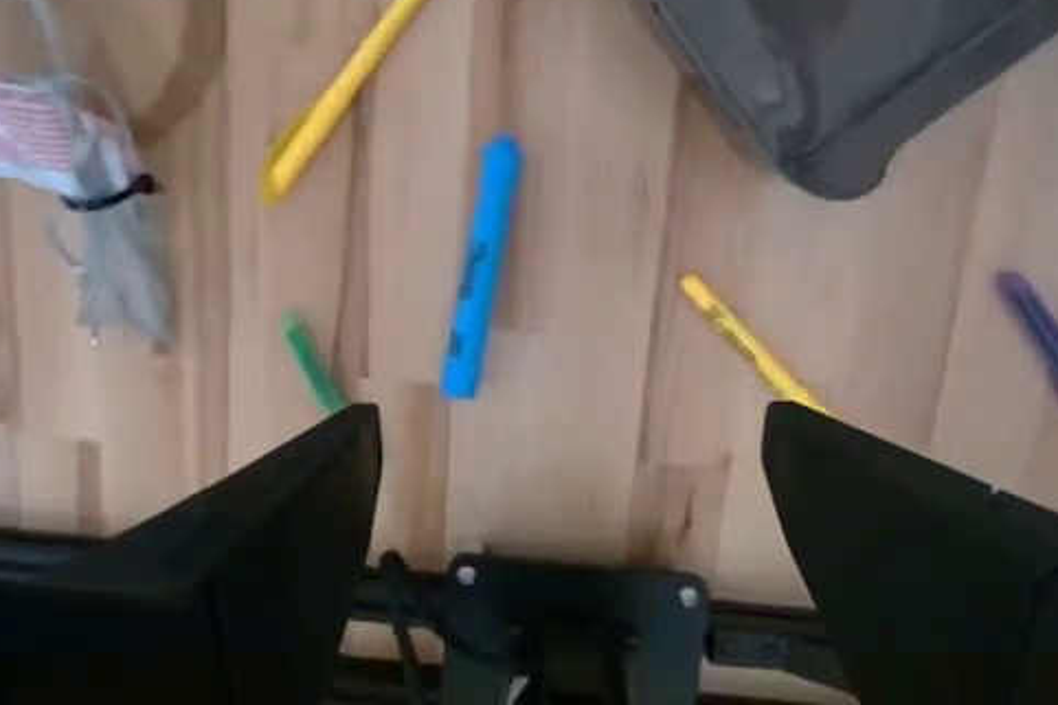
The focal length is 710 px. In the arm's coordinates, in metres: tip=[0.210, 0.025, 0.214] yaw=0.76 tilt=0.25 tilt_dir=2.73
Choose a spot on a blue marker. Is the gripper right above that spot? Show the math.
Blue marker: at (481, 262)
Where the gripper would land: (587, 298)
Gap right in the picture ≈ -0.048 m
Gap up in the picture ≈ 0.018 m
Picture right, in the arm's axes = (cos(yaw), sin(yaw)) = (cos(0.76), sin(0.76)) = (0.725, 0.689)
Picture up, in the arm's axes = (-sin(yaw), cos(yaw)) = (-0.689, 0.725)
Move = gap right × picture right + gap up × picture up = -0.048 × (0.725, 0.689) + 0.018 × (-0.689, 0.725) = (-0.047, -0.020) m
New position = tip + move = (0.210, 0.025) + (-0.047, -0.020) = (0.163, 0.005) m
Length of the move = √((-0.047)² + (-0.020)²) = 0.051 m
Lined up (within 0.02 m)? 0.051 ≥ 0.02, so no
